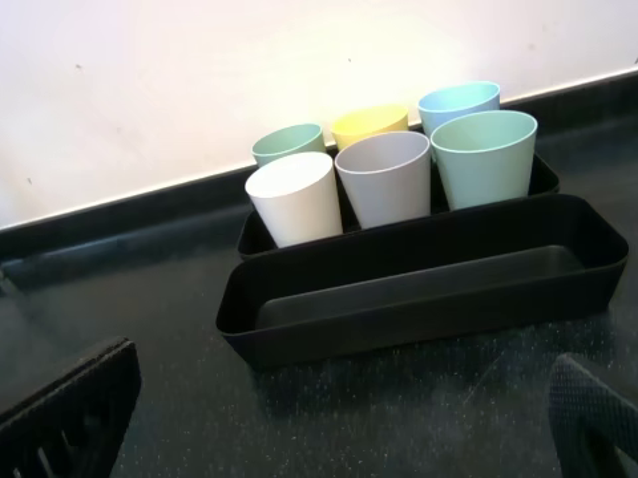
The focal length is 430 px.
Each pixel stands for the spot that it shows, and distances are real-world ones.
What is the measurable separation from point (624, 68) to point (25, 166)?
696mm

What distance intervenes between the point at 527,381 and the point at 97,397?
0.226 metres

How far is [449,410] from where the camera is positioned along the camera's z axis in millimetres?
237

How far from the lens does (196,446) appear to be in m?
0.265

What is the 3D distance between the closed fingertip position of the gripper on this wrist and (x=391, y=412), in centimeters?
16.9

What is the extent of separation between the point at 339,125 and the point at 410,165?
0.151m

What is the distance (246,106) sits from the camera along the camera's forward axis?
481 millimetres

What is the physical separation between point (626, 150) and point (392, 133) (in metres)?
0.241

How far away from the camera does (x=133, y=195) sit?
0.547 metres

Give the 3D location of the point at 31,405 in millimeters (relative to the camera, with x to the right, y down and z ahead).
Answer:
(-50, 29, 75)

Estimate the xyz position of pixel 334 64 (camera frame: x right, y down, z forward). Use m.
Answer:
(0.016, -0.184, 0.453)

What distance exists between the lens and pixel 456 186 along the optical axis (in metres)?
0.328

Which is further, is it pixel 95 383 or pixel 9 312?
pixel 9 312

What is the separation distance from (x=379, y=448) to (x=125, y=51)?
45.6cm

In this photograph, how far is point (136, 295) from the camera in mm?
439

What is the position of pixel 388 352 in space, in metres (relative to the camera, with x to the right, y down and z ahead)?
(0.046, 0.075, 0.284)

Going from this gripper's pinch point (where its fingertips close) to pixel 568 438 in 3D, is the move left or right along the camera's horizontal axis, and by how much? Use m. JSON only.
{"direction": "right", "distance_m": 0.047}

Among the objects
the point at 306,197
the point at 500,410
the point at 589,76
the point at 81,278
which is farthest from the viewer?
the point at 81,278

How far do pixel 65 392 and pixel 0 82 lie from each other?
547 mm

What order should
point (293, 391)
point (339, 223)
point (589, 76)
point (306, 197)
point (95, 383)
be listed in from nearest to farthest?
point (95, 383)
point (293, 391)
point (306, 197)
point (339, 223)
point (589, 76)

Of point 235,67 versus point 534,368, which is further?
point 235,67

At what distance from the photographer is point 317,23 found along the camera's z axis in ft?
1.418

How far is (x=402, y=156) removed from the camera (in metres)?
0.363

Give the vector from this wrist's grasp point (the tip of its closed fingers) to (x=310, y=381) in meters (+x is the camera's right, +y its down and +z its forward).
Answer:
(-0.006, 0.058, 0.187)

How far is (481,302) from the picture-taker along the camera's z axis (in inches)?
10.05

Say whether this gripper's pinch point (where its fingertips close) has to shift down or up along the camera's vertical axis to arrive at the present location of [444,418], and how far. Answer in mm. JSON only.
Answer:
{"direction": "down", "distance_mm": 63}
